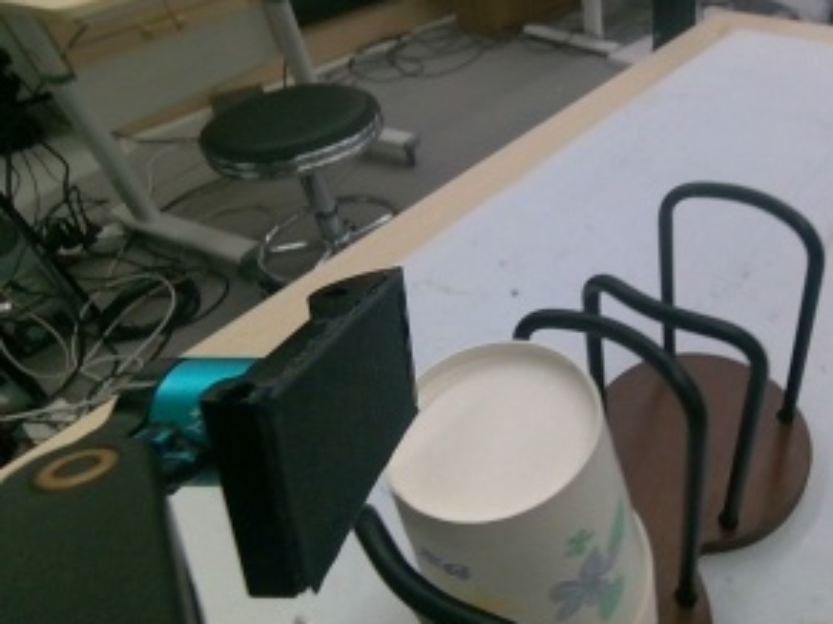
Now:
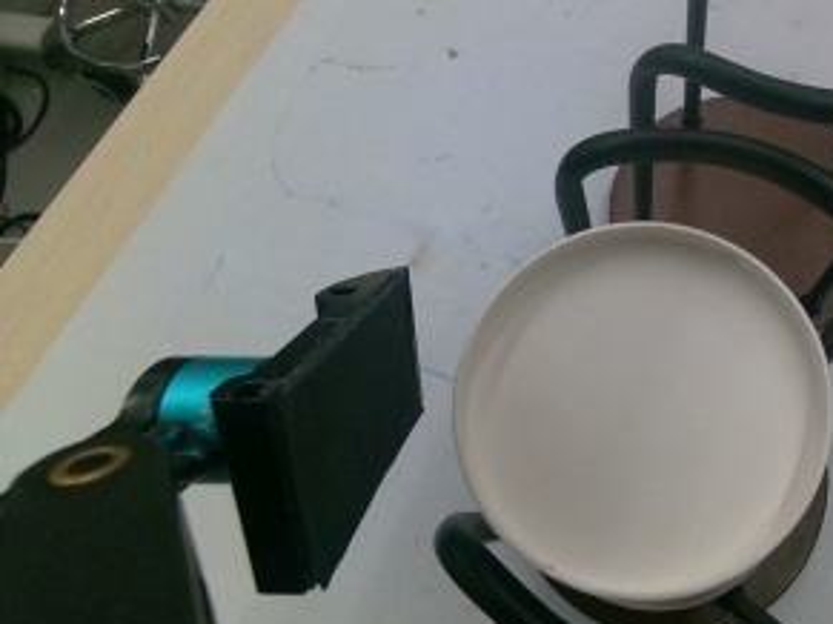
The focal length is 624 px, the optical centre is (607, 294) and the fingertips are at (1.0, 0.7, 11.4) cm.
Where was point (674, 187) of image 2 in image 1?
[644, 403]
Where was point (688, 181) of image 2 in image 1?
[656, 399]
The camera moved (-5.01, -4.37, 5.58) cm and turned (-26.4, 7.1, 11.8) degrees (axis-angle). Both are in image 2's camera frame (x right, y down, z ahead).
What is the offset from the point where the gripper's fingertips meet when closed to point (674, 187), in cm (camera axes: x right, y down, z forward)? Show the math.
In image 1: (644, 403)
Lens distortion: small
Corrected for the turn = (644, 403) rotated by (26.4, -7.1, -11.8) degrees = (557, 109)
Parallax in x = 557 − 674 = -117 px
Pixels from centre = 557 − 607 = -50 px
Depth = (focal length × move right − pixels from centre × move ahead) ÷ parallax = (624 × (-5.01) − (-50) × 5.58) ÷ (-117) = (-3126.24 − (-279)) ÷ (-117) = -2847.24 ÷ (-117) = 24.3 cm
Right of the camera = (x − centre x) × depth ÷ focal length = (674 − 607) × 24.3 ÷ 624 = 2.6 cm
Down from the camera = (y − centre y) × depth ÷ focal length = (187 − 294) × 24.3 ÷ 624 = -4.2 cm
Offset = (right, down, depth) − fingertips = (2.6, -4.2, 24.3) − (1.0, 0.7, 11.4) = (1.6, -4.9, 12.9) cm
If I closed now, would that point be between the fingertips? no
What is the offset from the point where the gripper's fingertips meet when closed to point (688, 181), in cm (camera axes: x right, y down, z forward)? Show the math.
In image 1: (656, 399)
Lens distortion: small
Corrected for the turn = (656, 399) rotated by (26.4, -7.1, -11.8) degrees = (568, 102)
Parallax in x = 568 − 688 = -120 px
Pixels from centre = 568 − 607 = -39 px
Depth = (focal length × move right − pixels from centre × move ahead) ÷ parallax = (624 × (-5.01) − (-39) × 5.58) ÷ (-120) = (-3126.24 − (-217.62)) ÷ (-120) = -2908.62 ÷ (-120) = 24.2 cm
Right of the camera = (x − centre x) × depth ÷ focal length = (688 − 607) × 24.2 ÷ 624 = 3.1 cm
Down from the camera = (y − centre y) × depth ÷ focal length = (181 − 294) × 24.2 ÷ 624 = -4.4 cm
Offset = (right, down, depth) − fingertips = (3.1, -4.4, 24.2) − (1.0, 0.7, 11.4) = (2.1, -5.1, 12.8) cm
If I closed now, would that point be between the fingertips? no
